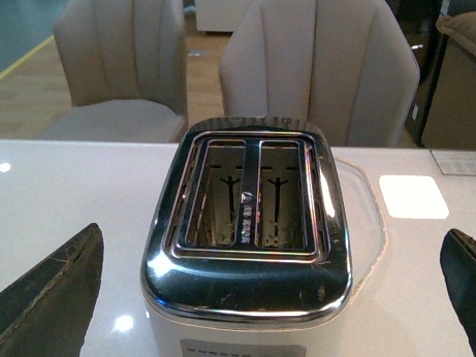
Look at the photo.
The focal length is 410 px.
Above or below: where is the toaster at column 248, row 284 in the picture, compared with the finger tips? below
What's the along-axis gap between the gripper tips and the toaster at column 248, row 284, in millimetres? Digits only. 115
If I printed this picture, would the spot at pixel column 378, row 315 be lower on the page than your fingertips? yes
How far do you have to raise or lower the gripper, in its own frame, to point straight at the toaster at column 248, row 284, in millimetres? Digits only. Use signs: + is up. -144
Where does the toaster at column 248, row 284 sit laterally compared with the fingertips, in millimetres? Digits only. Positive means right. -1
